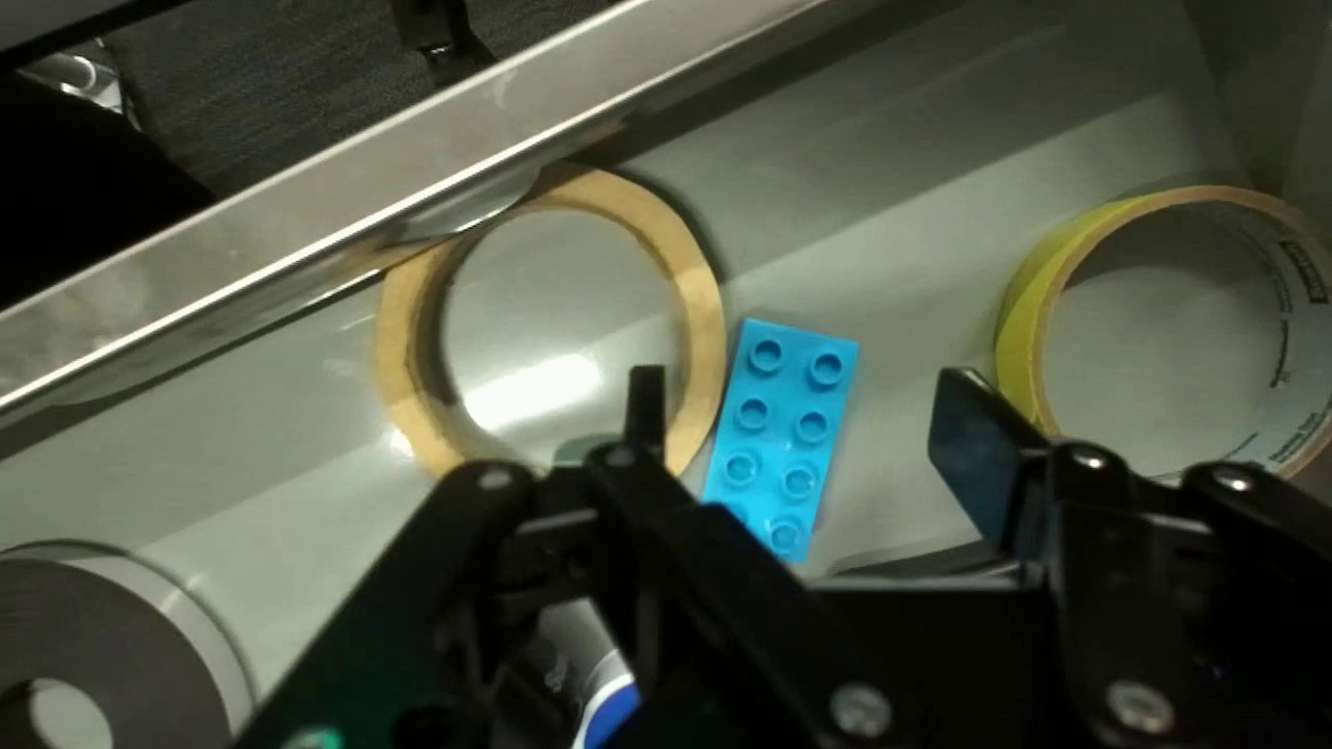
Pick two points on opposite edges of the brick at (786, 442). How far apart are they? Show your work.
Actual size ~ 4.0 cm
Edges: (717, 426), (833, 454)
Apparent size = sqrt((833 - 717)**2 + (454 - 426)**2) = 119 px
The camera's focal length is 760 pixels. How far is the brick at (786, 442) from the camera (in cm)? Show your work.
Depth = focal length * actual size / apparent size = 760 * 4.0 / 119 = 25.5 cm
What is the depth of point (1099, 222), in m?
0.23
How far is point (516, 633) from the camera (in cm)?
11.6
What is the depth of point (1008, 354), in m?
0.25
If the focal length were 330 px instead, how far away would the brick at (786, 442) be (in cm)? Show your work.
Depth = focal length * actual size / apparent size = 330 * 4.0 / 119 = 11.1 cm
